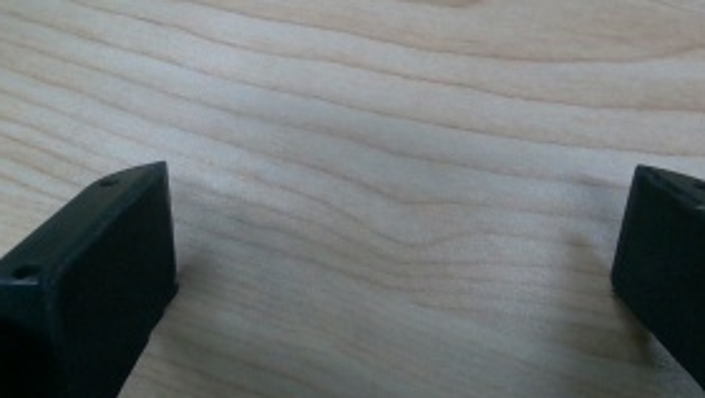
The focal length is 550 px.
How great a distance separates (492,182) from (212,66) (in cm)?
6.6

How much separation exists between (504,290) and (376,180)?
0.03 metres

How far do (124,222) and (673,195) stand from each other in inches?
2.96

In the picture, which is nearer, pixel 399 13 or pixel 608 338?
pixel 608 338

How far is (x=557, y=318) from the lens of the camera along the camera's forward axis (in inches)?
3.87

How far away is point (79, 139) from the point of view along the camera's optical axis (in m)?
0.11

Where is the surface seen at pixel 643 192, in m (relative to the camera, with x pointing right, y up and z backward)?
(0.044, 0.001, -0.083)

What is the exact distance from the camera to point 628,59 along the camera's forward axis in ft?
0.40

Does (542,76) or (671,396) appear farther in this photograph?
(542,76)

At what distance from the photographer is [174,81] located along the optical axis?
12.0cm

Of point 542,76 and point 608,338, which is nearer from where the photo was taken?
point 608,338

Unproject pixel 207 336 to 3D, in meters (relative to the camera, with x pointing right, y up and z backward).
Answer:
(-0.025, -0.024, -0.096)

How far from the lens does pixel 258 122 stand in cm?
11.5

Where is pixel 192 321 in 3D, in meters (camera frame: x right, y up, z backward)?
(-0.028, -0.022, -0.097)

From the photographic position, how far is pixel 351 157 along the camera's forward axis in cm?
11.2

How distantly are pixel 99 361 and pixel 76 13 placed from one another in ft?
0.32

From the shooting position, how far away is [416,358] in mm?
95

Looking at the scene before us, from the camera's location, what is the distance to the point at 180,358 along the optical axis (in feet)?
0.31

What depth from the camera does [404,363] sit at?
0.10m

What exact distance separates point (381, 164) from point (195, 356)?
5.0 cm

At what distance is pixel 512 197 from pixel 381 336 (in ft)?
0.12
